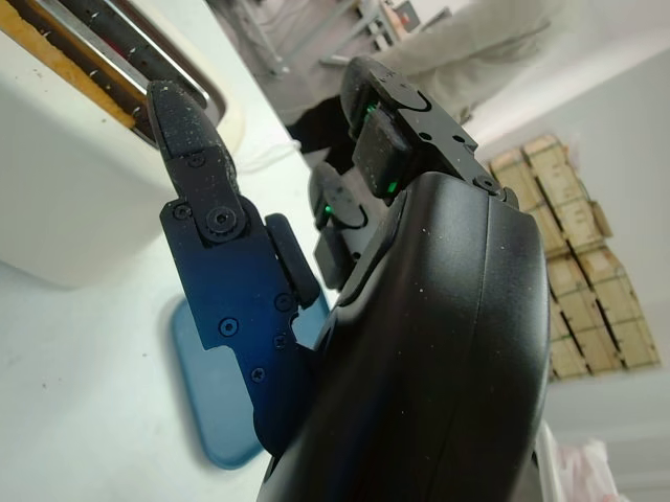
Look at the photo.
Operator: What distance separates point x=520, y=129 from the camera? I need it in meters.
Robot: 2.851 meters
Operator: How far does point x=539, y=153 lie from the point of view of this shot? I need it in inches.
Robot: 104.9 inches
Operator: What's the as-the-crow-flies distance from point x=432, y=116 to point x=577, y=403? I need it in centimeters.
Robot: 402.9 centimeters
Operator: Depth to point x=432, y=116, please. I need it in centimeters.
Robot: 10.0 centimeters
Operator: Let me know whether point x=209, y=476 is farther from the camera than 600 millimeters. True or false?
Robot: False
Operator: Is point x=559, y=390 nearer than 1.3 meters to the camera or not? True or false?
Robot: False
